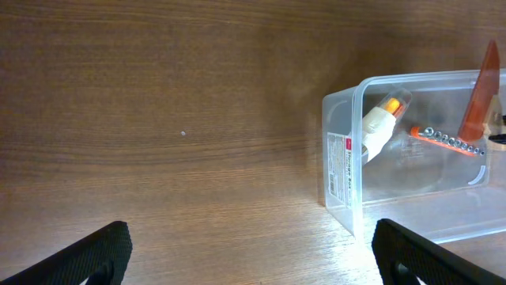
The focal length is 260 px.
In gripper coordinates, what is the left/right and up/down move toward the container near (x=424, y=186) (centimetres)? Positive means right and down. [26.3, 16.1]
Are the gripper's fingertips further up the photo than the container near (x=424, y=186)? no
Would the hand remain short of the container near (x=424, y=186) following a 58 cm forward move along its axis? no
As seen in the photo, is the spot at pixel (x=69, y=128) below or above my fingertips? above
